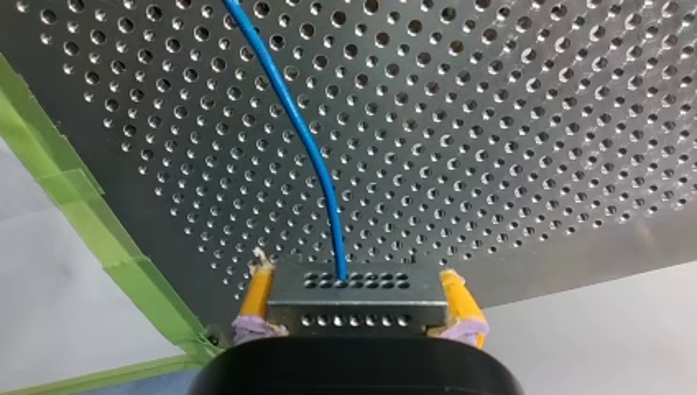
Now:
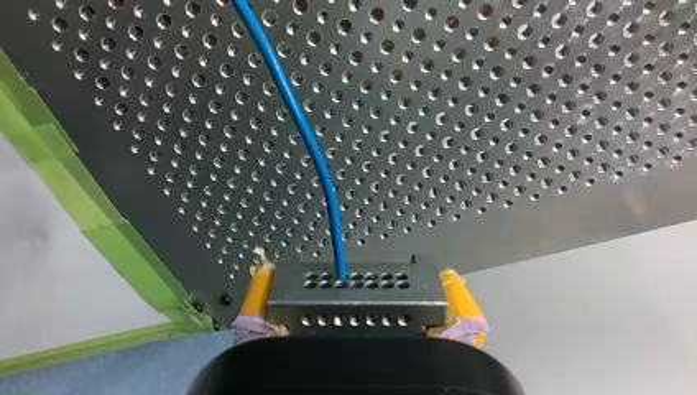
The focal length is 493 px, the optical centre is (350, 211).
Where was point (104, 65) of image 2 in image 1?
[132, 115]
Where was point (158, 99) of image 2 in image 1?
[182, 146]
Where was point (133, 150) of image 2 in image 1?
[157, 193]
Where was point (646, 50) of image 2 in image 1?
[650, 101]
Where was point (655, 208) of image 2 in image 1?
[661, 248]
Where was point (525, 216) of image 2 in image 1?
[535, 255]
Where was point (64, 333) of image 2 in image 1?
[82, 364]
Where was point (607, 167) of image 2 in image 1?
[613, 209]
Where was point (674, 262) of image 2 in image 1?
[682, 300]
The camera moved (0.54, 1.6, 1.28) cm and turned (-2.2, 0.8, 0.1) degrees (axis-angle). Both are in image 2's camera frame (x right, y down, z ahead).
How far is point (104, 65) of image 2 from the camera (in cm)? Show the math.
Same point in image 1: (132, 115)
Lens distortion: small
Corrected for the turn = (132, 115) rotated by (2.2, -0.8, -0.1) degrees = (122, 95)
Parallax in y = 95 - 65 = 30 px
Pixels from centre = 95 - 211 = -116 px
Depth = (focal length * move down - pixels from centre * move ahead) / parallax = (493 * 1.6 - (-116) * 1.28) / 30 = (788.8 - (-148.48)) / 30 = 937.28 / 30 = 31.2 cm
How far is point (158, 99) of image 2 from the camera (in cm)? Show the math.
Same point in image 1: (182, 146)
Lens distortion: small
Corrected for the turn = (182, 146) rotated by (2.2, -0.8, -0.1) degrees = (173, 127)
Parallax in y = 127 - 99 = 28 px
Pixels from centre = 127 - 211 = -84 px
Depth = (focal length * move down - pixels from centre * move ahead) / parallax = (493 * 1.6 - (-84) * 1.28) / 28 = (788.8 - (-107.52)) / 28 = 896.32 / 28 = 32.0 cm
